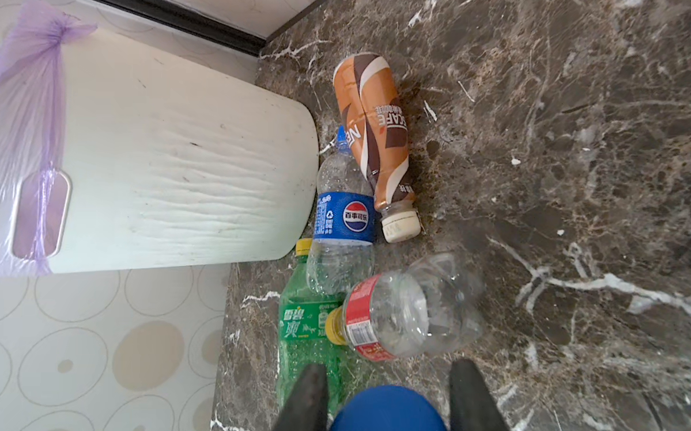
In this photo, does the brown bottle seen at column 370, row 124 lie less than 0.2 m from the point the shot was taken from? nope
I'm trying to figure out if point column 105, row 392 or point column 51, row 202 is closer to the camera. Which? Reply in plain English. Comparing point column 105, row 392 with point column 51, row 202, the nearer to the camera is point column 51, row 202.
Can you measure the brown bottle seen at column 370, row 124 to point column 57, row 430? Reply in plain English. A string stretched from the brown bottle seen at column 370, row 124 to point column 57, row 430 would measure 0.673 m.
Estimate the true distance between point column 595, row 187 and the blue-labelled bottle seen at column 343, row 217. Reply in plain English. A straight line from point column 595, row 187 to the blue-labelled bottle seen at column 343, row 217 would be 0.209 m long.
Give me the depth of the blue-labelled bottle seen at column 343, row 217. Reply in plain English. The z-distance from the camera to the blue-labelled bottle seen at column 343, row 217 is 0.363 m.
